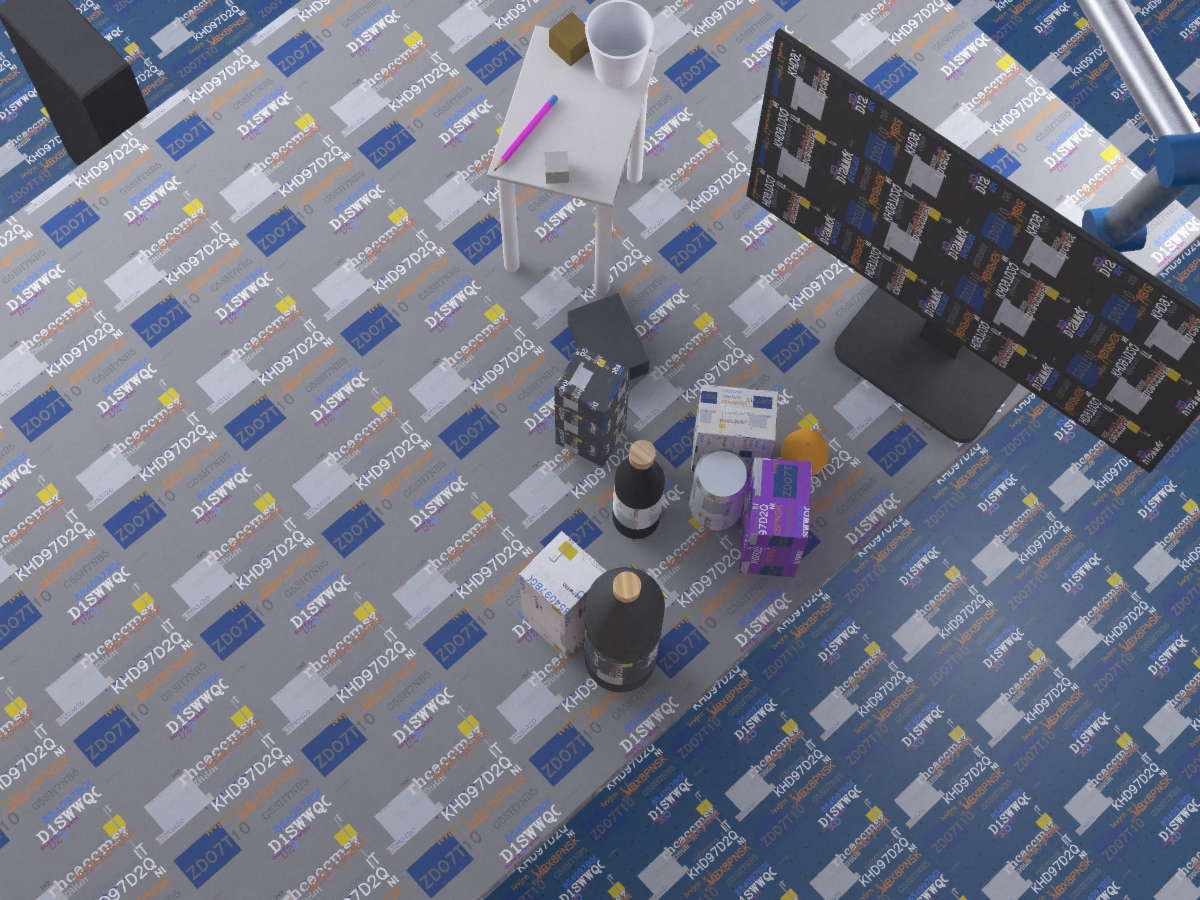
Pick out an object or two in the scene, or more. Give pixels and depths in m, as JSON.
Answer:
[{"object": "block", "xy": [556, 167], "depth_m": 2.216}]

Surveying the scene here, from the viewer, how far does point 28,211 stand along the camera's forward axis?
252.6 centimetres

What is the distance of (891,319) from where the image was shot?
2.476 metres

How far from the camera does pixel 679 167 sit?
2.562 metres

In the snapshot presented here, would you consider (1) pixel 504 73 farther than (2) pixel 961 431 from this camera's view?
Yes

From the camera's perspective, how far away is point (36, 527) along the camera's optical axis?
237.2 centimetres

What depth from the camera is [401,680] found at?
2310 mm

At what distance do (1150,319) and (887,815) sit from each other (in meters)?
1.351

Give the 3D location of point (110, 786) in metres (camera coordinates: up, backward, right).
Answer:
(-0.400, -2.260, -0.582)

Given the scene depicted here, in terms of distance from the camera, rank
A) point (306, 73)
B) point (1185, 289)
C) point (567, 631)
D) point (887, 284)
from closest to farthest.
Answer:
point (567, 631) → point (887, 284) → point (306, 73) → point (1185, 289)

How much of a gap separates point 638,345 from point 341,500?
0.424 meters

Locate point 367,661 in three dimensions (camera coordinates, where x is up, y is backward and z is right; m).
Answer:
(-0.258, -2.317, -0.283)

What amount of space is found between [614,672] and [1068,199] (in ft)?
3.009

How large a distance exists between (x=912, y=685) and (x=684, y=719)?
0.396 m

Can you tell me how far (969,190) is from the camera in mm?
2093

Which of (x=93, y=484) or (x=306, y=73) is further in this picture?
(x=306, y=73)

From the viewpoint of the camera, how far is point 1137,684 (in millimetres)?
3259

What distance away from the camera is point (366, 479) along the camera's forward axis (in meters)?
2.400
